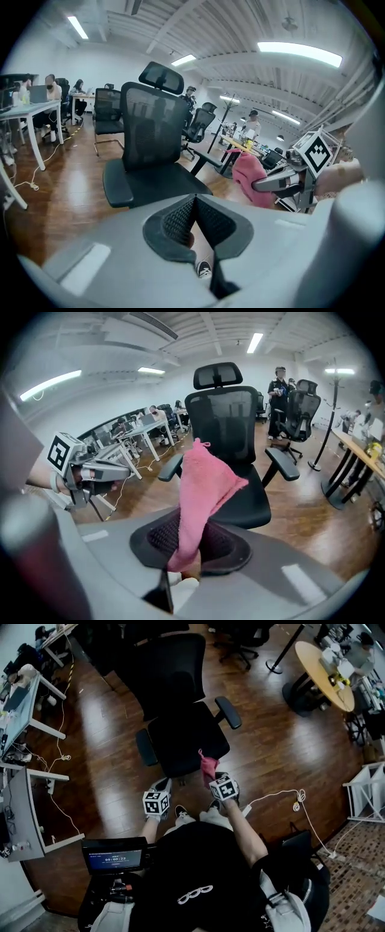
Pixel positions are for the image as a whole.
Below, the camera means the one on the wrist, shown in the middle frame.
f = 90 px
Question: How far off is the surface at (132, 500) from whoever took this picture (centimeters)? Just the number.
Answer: 119.5

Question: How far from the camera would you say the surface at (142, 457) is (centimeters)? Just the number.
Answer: 227.7

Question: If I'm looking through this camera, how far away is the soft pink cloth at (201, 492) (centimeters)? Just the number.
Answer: 8.1

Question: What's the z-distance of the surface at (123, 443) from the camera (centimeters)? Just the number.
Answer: 212.0

